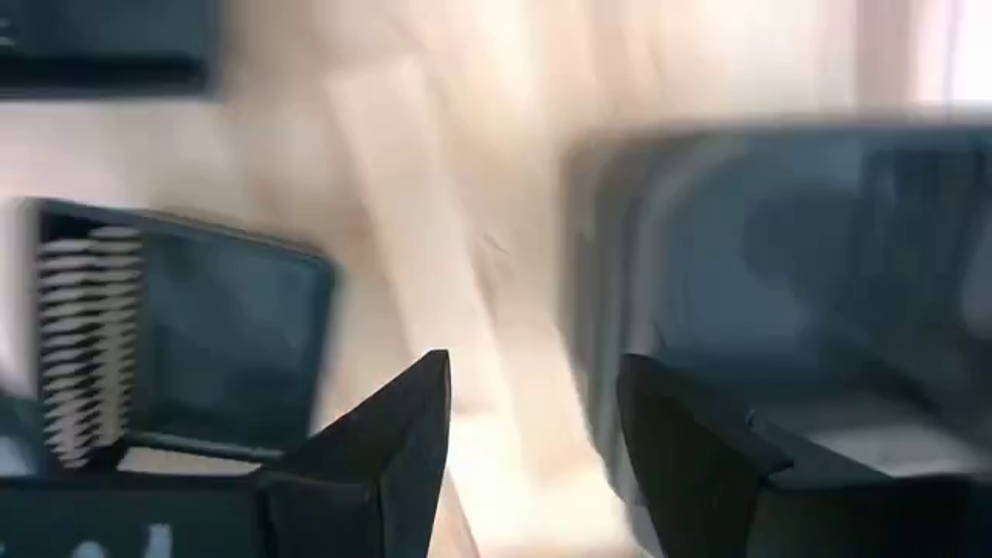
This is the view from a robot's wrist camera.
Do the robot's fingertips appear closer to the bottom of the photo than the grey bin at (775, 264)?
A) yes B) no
A) yes
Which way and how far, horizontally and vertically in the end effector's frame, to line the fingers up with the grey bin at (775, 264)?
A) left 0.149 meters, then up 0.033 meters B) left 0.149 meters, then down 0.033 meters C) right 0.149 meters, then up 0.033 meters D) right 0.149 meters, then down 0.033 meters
D) right 0.149 meters, then down 0.033 meters
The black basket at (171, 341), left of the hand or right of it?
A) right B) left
B) left
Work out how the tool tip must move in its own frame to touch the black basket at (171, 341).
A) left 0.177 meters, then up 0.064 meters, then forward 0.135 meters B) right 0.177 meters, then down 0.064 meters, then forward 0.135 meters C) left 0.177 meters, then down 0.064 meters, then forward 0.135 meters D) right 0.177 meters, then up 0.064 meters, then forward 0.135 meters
C) left 0.177 meters, then down 0.064 meters, then forward 0.135 meters
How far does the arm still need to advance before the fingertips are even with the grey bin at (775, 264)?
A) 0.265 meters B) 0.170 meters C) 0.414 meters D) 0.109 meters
B) 0.170 meters
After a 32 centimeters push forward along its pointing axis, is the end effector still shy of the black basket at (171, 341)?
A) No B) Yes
A) No
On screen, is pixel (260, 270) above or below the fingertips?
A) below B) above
B) above
